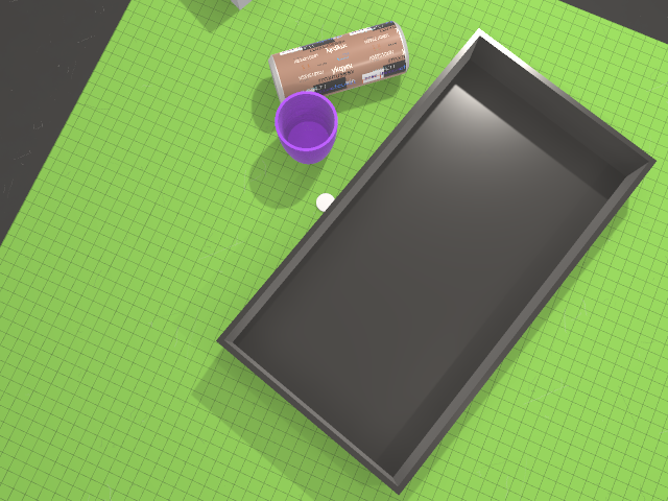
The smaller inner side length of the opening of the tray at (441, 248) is 19.9 cm.
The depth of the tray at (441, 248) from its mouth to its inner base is 5.3 cm.
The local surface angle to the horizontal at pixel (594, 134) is 90°.
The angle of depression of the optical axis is 80°.
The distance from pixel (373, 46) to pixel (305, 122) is 10.3 cm.
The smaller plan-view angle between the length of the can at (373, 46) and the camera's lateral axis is 17°.
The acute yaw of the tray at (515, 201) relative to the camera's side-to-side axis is 51°.
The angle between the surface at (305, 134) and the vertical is 90°.
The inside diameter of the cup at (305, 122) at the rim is 5.4 cm.
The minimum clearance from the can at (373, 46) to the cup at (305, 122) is 0.6 cm.
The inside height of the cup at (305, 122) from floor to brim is 6.0 cm.
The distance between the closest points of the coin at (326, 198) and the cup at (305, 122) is 3.2 cm.
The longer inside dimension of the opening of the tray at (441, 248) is 37.7 cm.
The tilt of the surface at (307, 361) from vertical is 90°.
